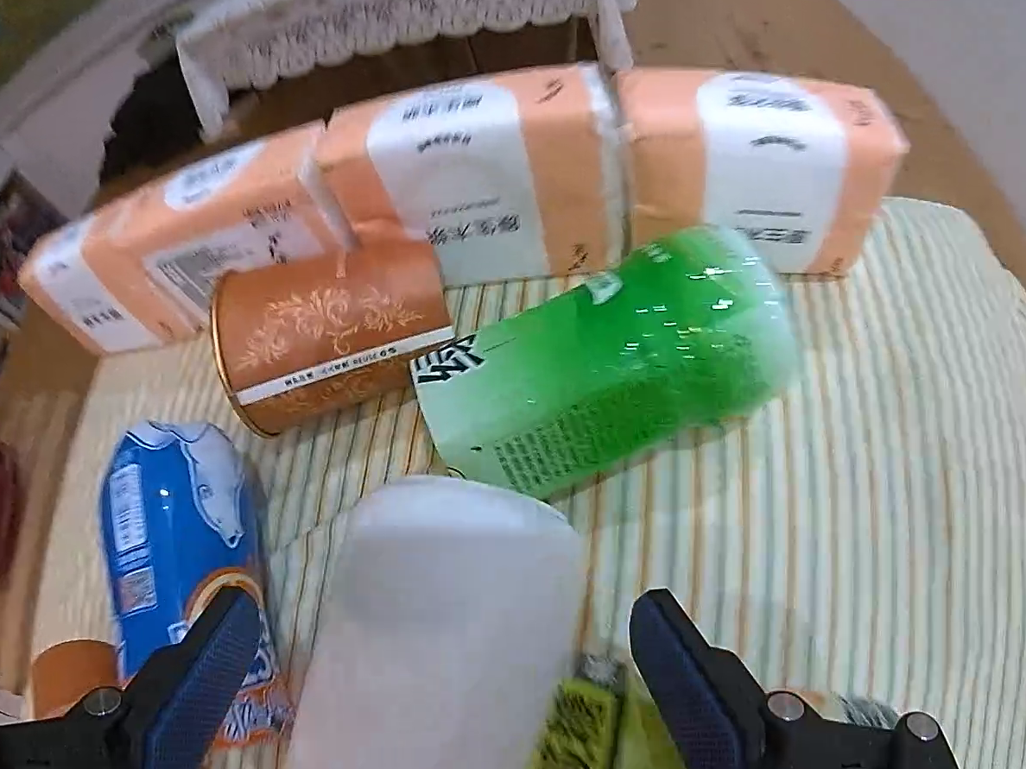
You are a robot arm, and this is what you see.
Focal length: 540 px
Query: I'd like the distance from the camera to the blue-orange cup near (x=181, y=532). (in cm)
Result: 16.8 cm
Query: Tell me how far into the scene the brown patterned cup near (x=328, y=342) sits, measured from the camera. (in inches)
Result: 7.2 in
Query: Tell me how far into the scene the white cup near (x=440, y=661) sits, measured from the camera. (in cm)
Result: 11.6 cm
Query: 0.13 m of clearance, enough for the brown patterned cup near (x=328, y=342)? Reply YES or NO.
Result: YES
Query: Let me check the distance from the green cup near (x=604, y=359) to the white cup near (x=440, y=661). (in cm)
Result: 9.2 cm
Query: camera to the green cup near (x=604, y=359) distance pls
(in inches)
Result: 5.7 in
